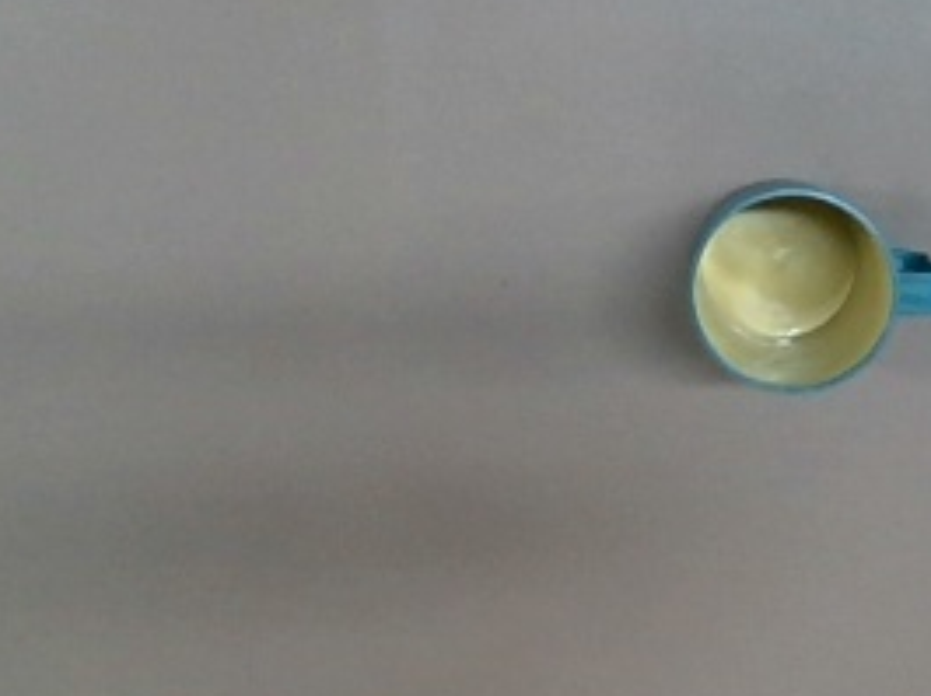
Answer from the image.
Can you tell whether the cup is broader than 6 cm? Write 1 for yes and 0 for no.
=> 1
